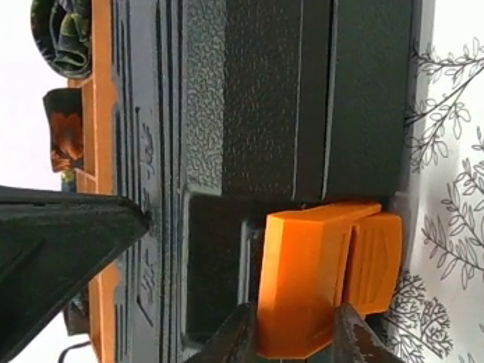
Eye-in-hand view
Check the distance from my fingertips to the orange latch at 331,254. Measure in centimetres. Answer in a sentence.

Distance is 2 cm.

